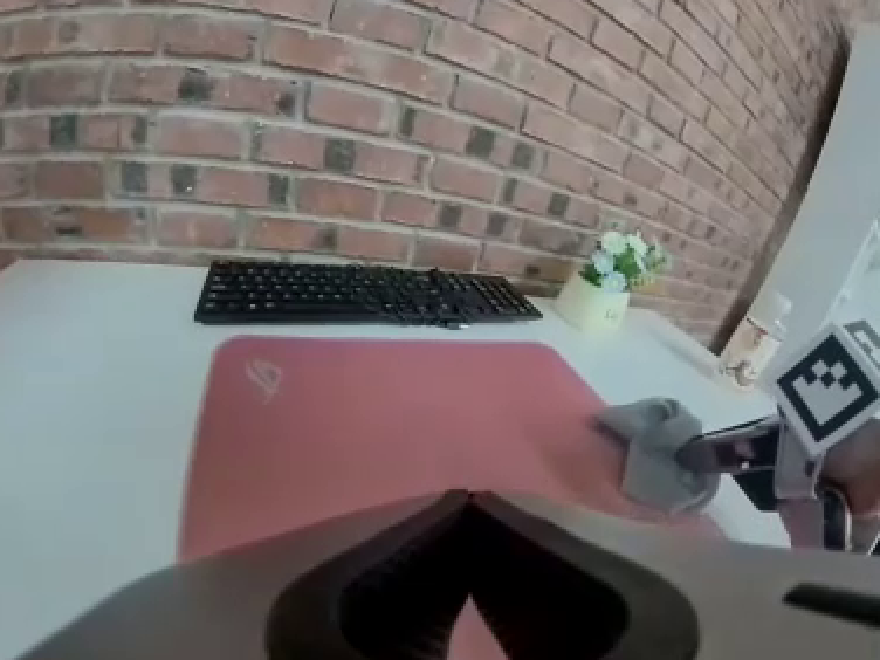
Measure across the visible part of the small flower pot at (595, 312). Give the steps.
Physical size ≈ 10.8 cm
Edge pixels: (560, 295), (620, 316)
Size in the image = √((620 - 560)² + (316 - 295)²) = 64 px
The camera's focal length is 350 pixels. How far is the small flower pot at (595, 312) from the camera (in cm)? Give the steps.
Distance = focal length · physical size / size in the image = 350 · 10.8 / 64 = 59.1 cm
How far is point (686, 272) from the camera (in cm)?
87.3
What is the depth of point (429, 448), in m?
0.27
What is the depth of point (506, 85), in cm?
44.6
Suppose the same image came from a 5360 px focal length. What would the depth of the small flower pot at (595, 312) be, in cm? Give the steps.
Distance = focal length · physical size / size in the image = 5360 · 10.8 / 64 = 904.5 cm
